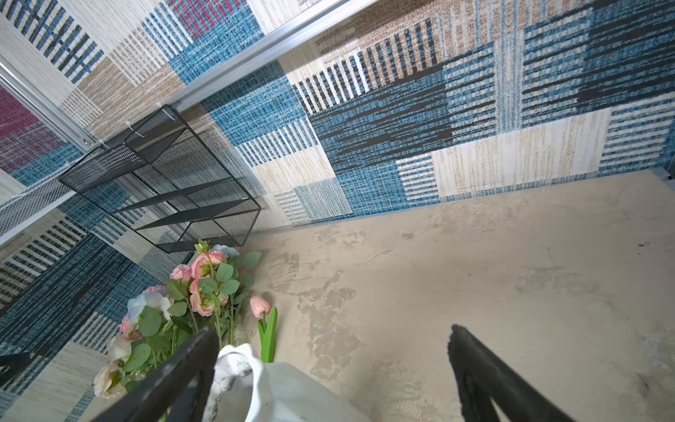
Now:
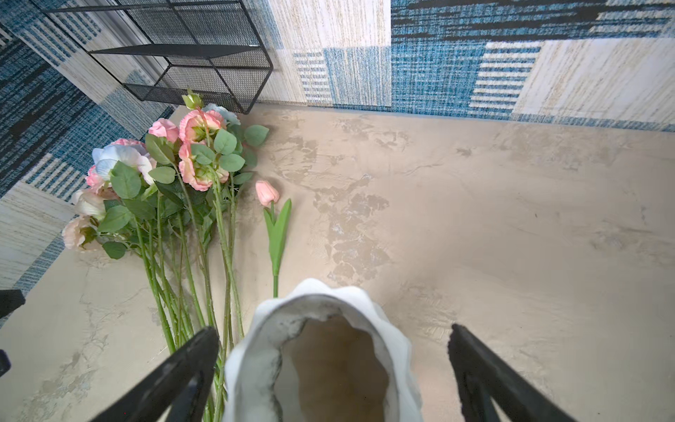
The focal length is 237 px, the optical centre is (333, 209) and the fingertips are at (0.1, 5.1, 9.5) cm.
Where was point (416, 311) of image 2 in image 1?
[387, 389]
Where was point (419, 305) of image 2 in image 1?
[388, 382]
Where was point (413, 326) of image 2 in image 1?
[386, 405]
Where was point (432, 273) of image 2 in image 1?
[396, 347]
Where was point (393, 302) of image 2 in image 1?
[367, 384]
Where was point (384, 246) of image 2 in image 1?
[355, 331]
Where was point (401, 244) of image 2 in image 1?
[368, 326]
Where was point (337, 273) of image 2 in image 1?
[318, 367]
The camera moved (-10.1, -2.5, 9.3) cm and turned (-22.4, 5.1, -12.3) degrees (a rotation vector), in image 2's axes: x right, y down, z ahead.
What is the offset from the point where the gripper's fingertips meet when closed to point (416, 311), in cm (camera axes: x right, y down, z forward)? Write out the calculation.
Match in image 1: (387, 389)
Lens distortion: small
Corrected for the turn = (387, 389) rotated by (22.4, -5.1, 12.3) degrees = (334, 275)
Shift in x = 334 − 416 = -82 px
Pixels from centre = 334 − 333 = 1 px
Depth = (focal length × move right − pixels from centre × move ahead) ÷ shift = (237 × (-10.1) − 1 × 9.3) ÷ (-82) = (-2393.7 − 9.3) ÷ (-82) = -2403 ÷ (-82) = 29.3 cm
Right of the camera ≈ 10.3 cm
Down from the camera ≈ 11.8 cm
From the fingertips = (right, down, depth) − fingertips = (10.3, 11.8, 29.3) − (0.1, 5.1, 9.5) = (10.2, 6.7, 19.8) cm
Would closing now pinch that exact spot? no
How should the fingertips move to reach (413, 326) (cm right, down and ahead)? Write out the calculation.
Match in image 1: (386, 405)
Lens distortion: small
Corrected for the turn = (386, 405) rotated by (22.4, -5.1, 12.3) degrees = (331, 285)
Shift in x = 331 − 413 = -82 px
Pixels from centre = 331 − 333 = -2 px
Depth = (focal length × move right − pixels from centre × move ahead) ÷ shift = (237 × (-10.1) − (-2) × 9.3) ÷ (-82) = (-2393.7 − (-18.6)) ÷ (-82) = -2375.1 ÷ (-82) = 29.0 cm
Right of the camera ≈ 9.8 cm
Down from the camera ≈ 13.4 cm
From the fingertips = (right, down, depth) − fingertips = (9.8, 13.4, 29.0) − (0.1, 5.1, 9.5) = (9.7, 8.3, 19.5) cm
Would closing now pinch that exact spot? no
